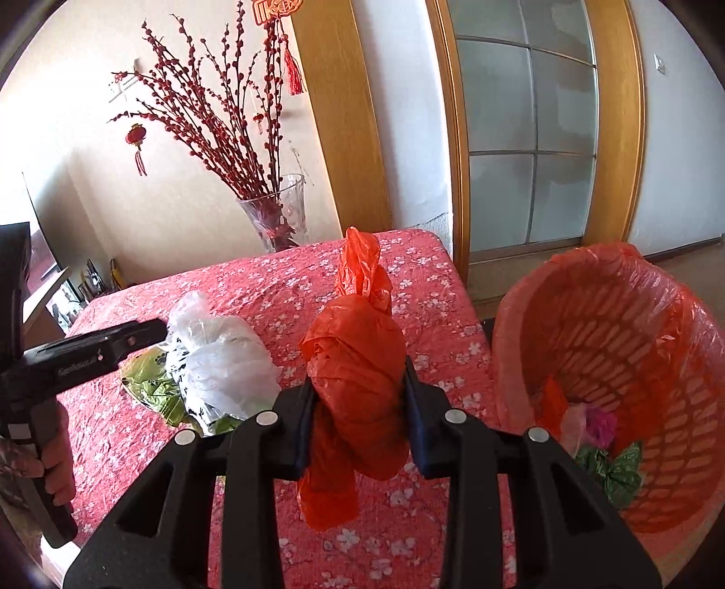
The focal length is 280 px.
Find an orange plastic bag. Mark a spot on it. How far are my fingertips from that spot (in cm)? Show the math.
Where the fingertips would meet: pixel (363, 372), depth ≈ 12.9 cm
Orange plastic bag: pixel (353, 346), depth ≈ 9.5 cm
Ahead = object depth - fingertip depth = 9.5 - 12.9 = -3.4 cm
Right of the fingertips ≈ -0.4 cm
Down from the fingertips ≈ -1.9 cm
Straight-line distance = sqrt(ahead^2 + right^2 + down^2) = sqrt((-3.4)^2 + (-0.4)^2 + (-1.9)^2) = 3.9 cm
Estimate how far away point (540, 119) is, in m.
0.864
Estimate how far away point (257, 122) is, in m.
0.617
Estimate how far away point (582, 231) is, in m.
1.225
